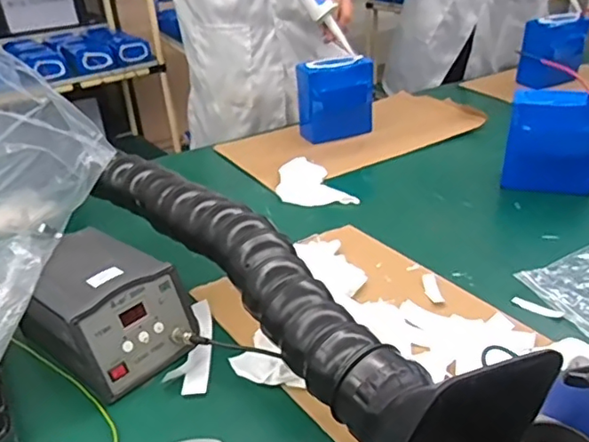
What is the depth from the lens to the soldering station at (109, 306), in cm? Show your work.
Edge pixels: (54, 249), (186, 354)
Actual size across the view ~ 19.0 cm
Size in pixels = sqrt((186 - 54)**2 + (354 - 249)**2) = 169 px
Focal length ~ 570 px
Distance from the camera = focal length * actual size / size in pixels = 570 * 19.0 / 169 = 64.1 cm
